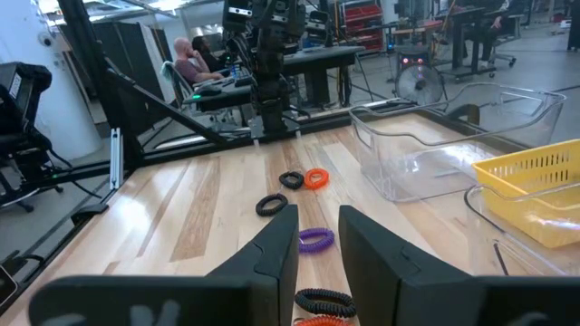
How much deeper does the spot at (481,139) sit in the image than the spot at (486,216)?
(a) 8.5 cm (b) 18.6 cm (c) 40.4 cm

b

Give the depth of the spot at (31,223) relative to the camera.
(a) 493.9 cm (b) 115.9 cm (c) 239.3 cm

c

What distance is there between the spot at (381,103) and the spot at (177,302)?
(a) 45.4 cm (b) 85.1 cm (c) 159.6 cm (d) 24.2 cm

b

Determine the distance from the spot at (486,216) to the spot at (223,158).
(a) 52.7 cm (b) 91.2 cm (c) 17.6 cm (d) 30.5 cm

a

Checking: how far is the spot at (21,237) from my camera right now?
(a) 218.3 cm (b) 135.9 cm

a

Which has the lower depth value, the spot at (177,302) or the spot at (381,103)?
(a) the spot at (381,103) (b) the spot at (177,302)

b

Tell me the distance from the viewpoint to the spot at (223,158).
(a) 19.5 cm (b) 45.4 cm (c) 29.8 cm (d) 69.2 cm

d

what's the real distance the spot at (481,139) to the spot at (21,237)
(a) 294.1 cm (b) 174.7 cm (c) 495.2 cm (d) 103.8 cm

a

